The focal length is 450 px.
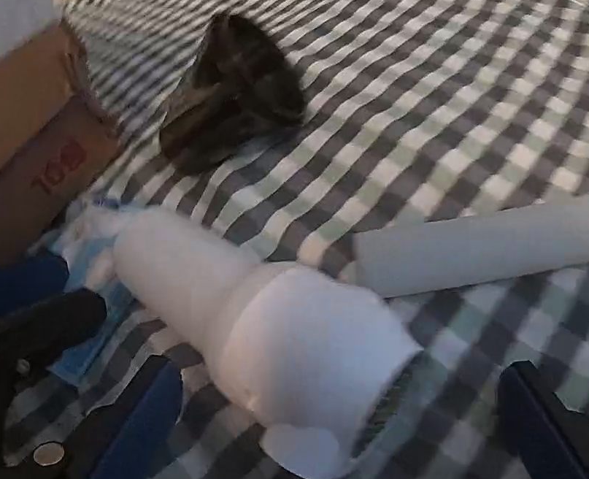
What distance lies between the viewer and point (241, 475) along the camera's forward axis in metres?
0.112

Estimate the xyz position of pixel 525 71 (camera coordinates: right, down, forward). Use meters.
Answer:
(0.104, -0.078, 0.176)

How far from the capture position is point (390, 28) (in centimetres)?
22.4

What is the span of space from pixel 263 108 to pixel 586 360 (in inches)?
5.51

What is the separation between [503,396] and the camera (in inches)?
3.90

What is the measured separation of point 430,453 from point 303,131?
136 millimetres

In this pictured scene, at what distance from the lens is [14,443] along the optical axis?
0.132 metres

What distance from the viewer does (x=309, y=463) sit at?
0.299ft

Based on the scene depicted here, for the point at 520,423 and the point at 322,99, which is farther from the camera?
the point at 322,99

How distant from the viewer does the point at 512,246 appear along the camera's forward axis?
0.406 ft

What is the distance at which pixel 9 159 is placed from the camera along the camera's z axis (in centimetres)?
16.8

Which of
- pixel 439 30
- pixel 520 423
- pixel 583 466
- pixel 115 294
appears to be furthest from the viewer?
pixel 439 30

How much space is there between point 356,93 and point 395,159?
0.161 ft

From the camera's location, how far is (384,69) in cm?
20.1

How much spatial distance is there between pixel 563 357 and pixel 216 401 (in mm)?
100

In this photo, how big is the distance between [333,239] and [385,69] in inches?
3.90

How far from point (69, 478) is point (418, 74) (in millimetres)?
198

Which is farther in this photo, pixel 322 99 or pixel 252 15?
pixel 252 15

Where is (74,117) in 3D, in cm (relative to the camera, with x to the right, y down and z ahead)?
(-10.5, -5.7, 19.0)

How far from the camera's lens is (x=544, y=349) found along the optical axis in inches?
4.23

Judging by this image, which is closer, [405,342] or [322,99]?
[405,342]

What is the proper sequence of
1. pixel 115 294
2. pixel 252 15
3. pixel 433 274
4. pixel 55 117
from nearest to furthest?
1. pixel 433 274
2. pixel 115 294
3. pixel 55 117
4. pixel 252 15

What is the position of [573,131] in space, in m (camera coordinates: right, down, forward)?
(0.108, -0.043, 0.149)
